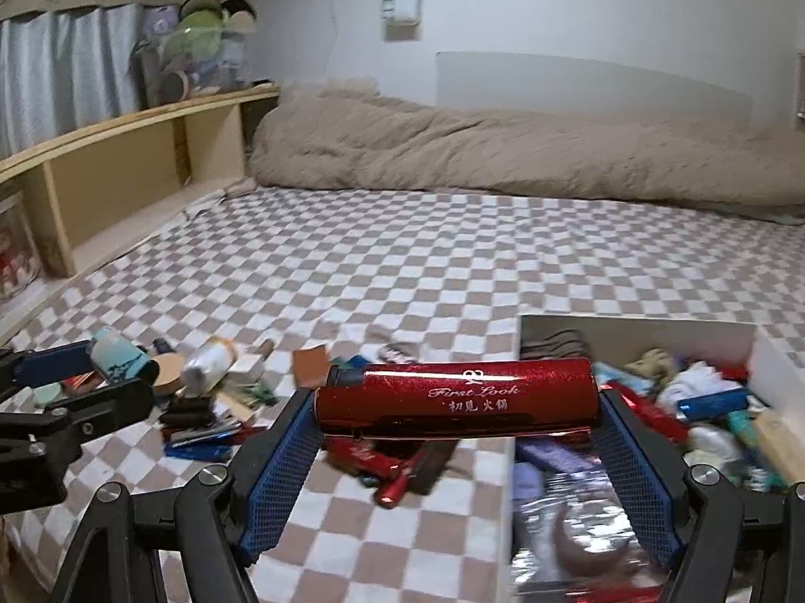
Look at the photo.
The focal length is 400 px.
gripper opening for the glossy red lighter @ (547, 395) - 21 mm
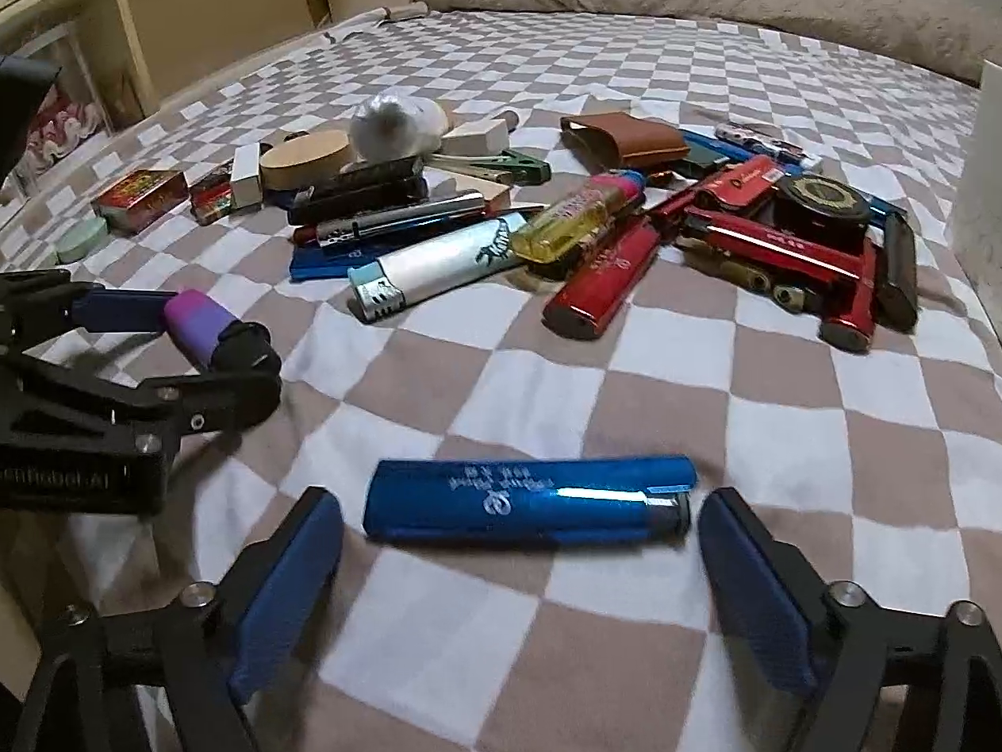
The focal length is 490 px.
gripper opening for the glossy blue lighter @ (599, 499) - 20 mm
